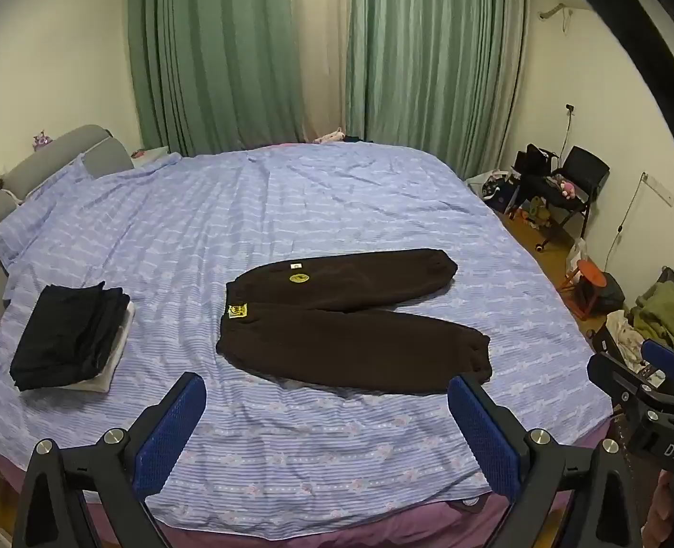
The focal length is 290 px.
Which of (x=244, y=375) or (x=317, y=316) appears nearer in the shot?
(x=244, y=375)

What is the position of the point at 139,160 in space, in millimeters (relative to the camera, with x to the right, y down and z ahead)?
(-1502, -904, 1762)

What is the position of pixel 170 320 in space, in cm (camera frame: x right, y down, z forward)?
(-36.7, 9.9, 56.9)

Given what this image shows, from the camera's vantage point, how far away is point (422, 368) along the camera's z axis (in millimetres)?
491

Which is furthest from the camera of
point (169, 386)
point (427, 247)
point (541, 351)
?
point (427, 247)

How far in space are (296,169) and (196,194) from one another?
0.42m

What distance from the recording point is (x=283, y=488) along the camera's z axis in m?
0.35

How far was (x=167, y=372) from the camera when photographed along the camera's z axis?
1.574 ft

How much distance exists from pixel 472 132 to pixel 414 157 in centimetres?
126.0

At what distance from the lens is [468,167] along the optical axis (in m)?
2.46

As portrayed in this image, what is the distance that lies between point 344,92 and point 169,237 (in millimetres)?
1839

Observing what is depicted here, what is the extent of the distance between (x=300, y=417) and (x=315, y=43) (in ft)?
7.50

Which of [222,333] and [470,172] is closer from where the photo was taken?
[222,333]

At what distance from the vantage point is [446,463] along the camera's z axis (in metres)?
0.38

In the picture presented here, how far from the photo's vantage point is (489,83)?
189.4 cm

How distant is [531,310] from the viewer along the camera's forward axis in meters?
0.64

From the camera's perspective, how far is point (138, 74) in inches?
60.91

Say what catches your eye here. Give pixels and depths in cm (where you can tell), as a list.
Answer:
- blue striped bed sheet (283, 207): 90.8 cm
- black chair (573, 183)
